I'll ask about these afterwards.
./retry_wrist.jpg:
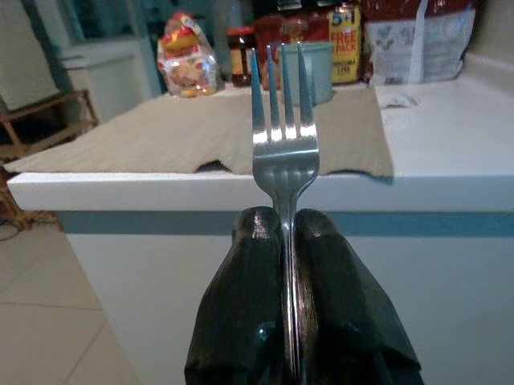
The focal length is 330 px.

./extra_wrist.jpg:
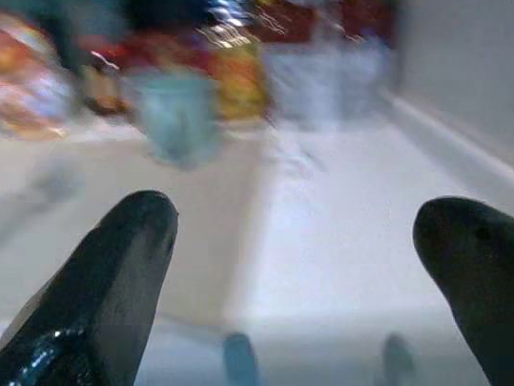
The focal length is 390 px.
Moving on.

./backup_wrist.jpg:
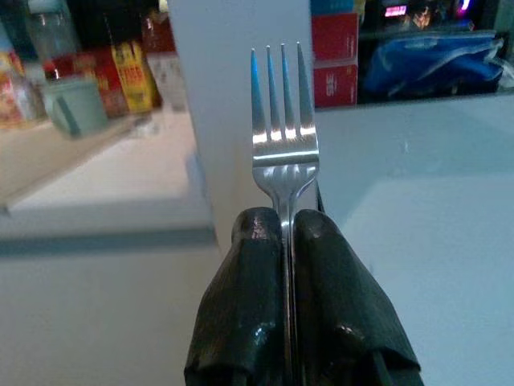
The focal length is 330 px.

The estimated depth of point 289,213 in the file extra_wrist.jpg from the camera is 11.9 inches.
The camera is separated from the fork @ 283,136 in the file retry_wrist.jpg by 5.0 inches.
